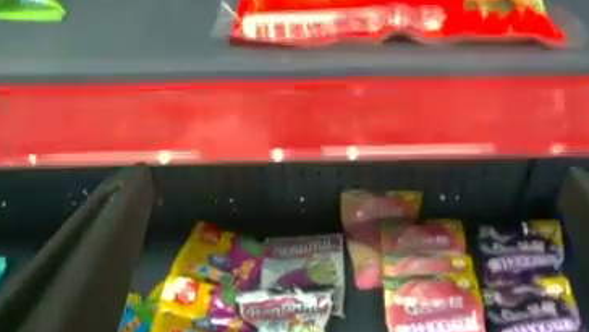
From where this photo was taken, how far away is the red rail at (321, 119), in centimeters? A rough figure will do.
27cm
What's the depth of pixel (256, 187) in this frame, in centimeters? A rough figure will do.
72cm
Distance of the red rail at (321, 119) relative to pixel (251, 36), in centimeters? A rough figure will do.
6cm
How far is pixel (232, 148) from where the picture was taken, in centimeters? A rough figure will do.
27cm
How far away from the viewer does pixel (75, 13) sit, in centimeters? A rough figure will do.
33cm
